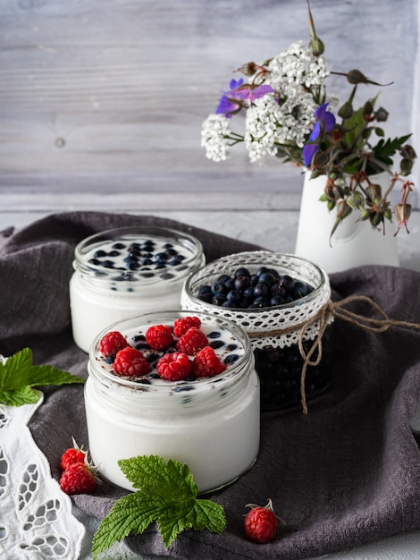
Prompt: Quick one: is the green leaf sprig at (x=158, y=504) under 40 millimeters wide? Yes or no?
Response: No

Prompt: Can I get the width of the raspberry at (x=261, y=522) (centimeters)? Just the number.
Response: 1.6

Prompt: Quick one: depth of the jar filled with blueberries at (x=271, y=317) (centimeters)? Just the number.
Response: 70.8

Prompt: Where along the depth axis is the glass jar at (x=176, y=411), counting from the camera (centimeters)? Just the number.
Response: 63.7

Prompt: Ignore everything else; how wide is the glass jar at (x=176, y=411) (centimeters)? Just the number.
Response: 8.9

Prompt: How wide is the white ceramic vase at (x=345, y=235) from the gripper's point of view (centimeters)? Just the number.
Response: 7.5

